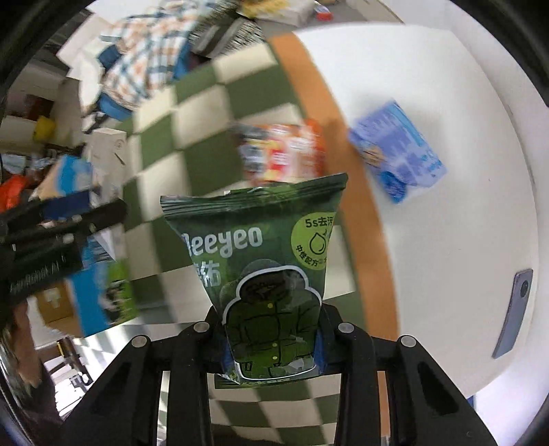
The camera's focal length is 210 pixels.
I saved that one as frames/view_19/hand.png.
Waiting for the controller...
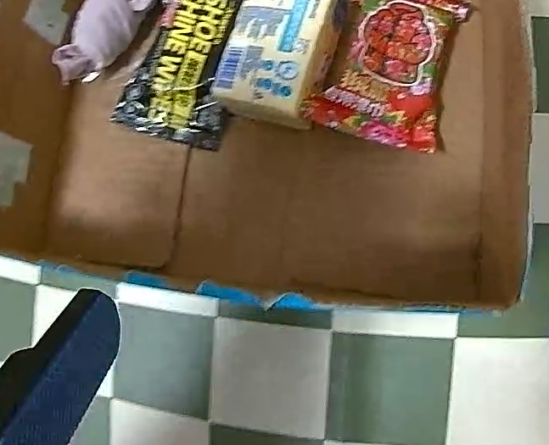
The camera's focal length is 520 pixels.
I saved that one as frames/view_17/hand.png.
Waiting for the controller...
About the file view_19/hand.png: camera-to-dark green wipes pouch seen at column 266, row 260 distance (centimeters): 7.7
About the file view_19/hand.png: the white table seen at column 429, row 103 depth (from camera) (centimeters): 17.5
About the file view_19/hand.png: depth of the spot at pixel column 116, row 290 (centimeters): 22.7
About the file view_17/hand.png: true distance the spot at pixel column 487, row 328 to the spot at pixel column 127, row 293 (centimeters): 24.5
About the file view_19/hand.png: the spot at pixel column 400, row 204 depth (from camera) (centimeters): 19.5
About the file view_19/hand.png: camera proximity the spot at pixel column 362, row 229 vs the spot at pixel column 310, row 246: spot at pixel column 310, row 246
